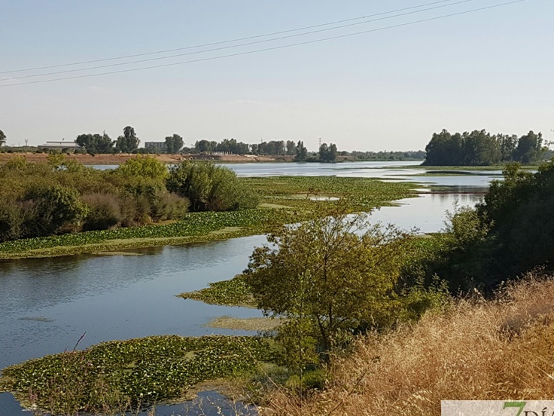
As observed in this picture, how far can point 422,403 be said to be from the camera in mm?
6406

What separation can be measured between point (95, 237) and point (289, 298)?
918 inches

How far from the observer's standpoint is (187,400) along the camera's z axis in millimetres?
12436

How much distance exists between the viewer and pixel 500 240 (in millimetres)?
19964

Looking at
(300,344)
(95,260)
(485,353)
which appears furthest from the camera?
(95,260)

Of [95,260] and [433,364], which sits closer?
[433,364]

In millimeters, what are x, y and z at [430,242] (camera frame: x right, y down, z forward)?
(7177, 1606, 29412)

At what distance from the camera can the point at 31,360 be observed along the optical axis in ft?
47.7

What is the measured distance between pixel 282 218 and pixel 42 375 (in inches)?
243

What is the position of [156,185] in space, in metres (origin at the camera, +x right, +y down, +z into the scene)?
(-8.44, -1.61, 44.29)

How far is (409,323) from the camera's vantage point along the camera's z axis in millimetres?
13141

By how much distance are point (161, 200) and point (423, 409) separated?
38.1 metres

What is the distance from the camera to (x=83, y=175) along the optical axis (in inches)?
1635

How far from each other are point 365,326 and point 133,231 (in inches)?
949

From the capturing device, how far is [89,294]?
21340mm

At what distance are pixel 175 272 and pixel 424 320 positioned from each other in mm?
14588

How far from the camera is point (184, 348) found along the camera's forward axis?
15.5 metres

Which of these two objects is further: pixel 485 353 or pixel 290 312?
pixel 290 312

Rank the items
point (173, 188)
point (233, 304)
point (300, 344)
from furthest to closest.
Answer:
point (173, 188) → point (233, 304) → point (300, 344)

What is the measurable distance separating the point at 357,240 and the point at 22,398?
296 inches

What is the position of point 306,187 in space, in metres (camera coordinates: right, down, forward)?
(3.56, -2.48, 75.38)

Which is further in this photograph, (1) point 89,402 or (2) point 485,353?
(1) point 89,402

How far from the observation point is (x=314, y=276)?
1320 centimetres
